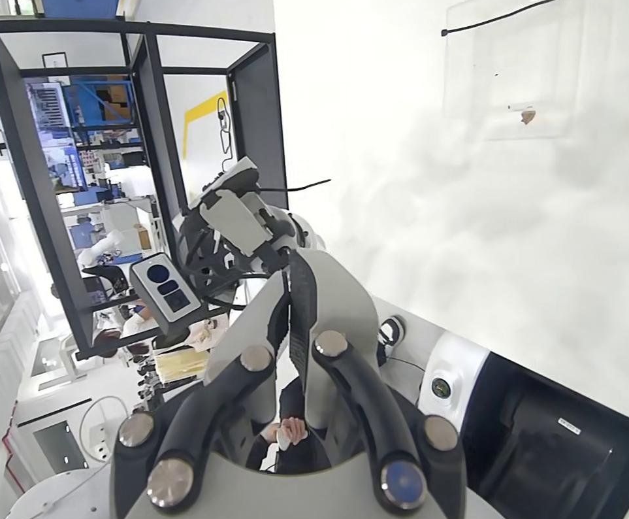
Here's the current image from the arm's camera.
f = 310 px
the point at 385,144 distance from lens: 409 mm
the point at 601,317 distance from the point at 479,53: 262 mm
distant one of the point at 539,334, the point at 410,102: the point at 410,102
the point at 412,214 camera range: 403 mm
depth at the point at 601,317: 270 mm
